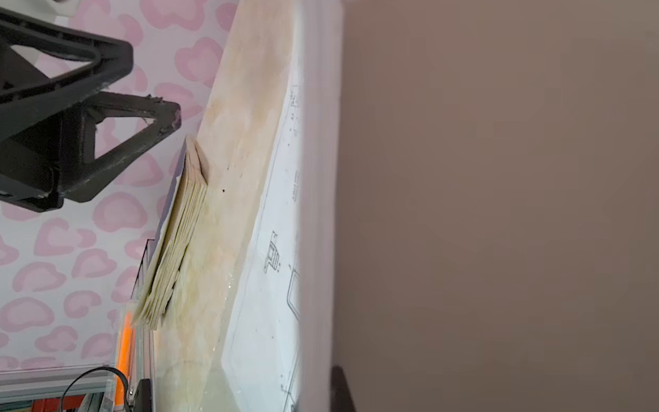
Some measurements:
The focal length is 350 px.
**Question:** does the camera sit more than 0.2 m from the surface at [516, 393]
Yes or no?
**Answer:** no

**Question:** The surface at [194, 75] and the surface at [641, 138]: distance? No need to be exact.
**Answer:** Somewhere around 0.49 m.

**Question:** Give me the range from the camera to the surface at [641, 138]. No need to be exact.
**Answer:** It's 0.08 m away.

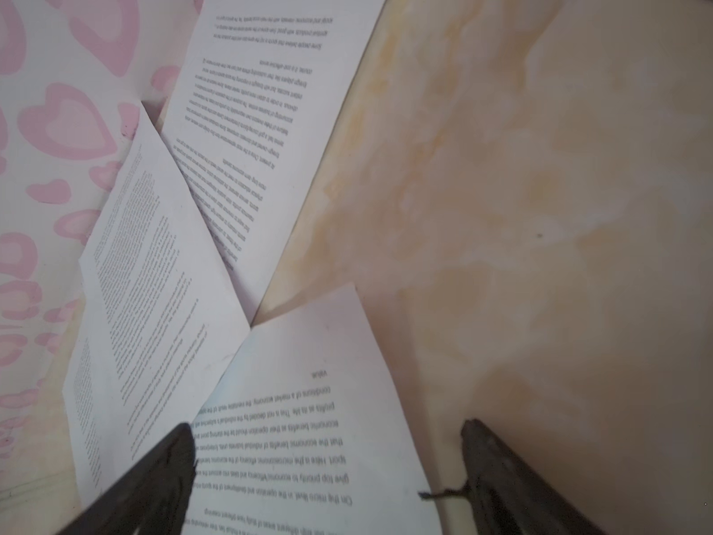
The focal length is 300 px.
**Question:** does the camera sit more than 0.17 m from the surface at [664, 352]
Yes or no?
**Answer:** no

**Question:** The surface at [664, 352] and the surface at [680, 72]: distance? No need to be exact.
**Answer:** Somewhere around 0.07 m.

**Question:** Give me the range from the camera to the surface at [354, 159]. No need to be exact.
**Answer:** It's 0.14 m away.

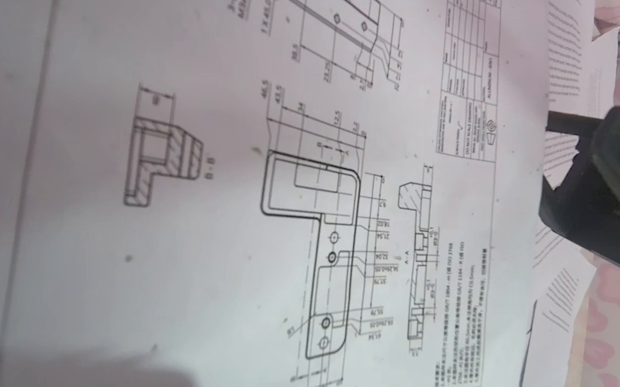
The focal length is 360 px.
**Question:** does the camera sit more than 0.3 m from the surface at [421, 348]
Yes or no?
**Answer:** no

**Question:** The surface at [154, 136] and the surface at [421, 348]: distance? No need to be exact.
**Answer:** Somewhere around 0.13 m.

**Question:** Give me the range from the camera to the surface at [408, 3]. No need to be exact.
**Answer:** It's 0.14 m away.

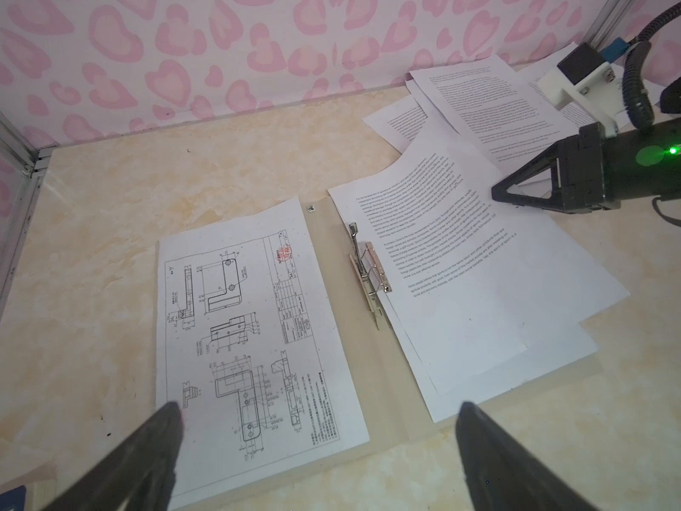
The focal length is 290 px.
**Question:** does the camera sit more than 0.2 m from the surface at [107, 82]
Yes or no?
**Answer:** yes

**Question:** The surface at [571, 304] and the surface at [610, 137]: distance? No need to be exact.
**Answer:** Somewhere around 0.19 m.

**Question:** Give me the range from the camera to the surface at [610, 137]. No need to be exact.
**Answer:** It's 0.28 m away.

